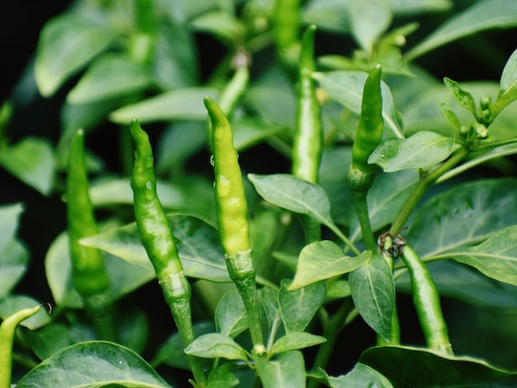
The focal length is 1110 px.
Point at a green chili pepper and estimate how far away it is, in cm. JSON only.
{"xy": [161, 242], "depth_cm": 30.9}
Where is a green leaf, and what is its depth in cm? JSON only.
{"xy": [187, 243], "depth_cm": 32.8}
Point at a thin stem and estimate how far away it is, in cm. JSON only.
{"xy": [423, 188], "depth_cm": 31.5}
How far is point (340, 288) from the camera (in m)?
0.320
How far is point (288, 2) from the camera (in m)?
0.398
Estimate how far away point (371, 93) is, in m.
0.300
